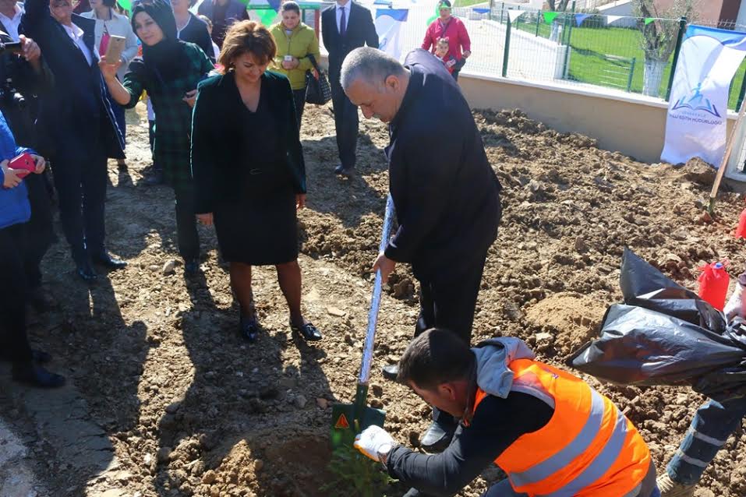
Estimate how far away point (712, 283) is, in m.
3.51
